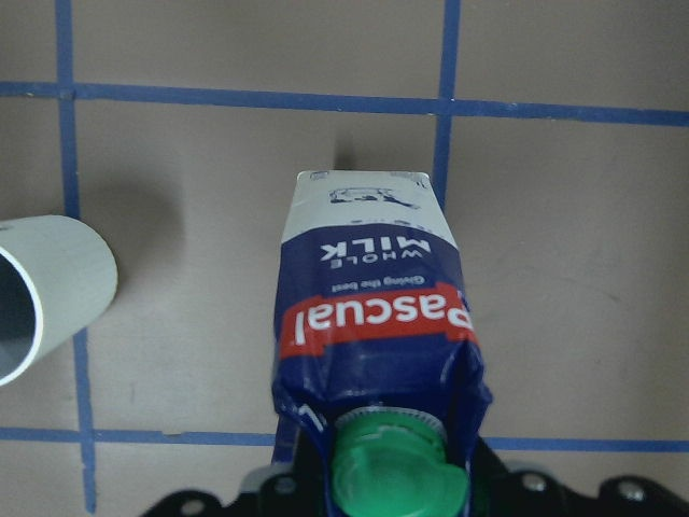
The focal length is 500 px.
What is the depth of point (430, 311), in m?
0.135
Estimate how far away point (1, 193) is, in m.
0.330
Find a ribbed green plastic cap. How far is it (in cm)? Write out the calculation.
Pixel: (391, 471)
Opposite edges: (333, 464), (447, 464)
Apparent span = 447 - 333 = 114 px
True span ≈ 2.8 cm
Distance from the camera = focal length * true span / apparent span = 500 * 2.8 / 114 = 12.3 cm
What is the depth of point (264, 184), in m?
0.332
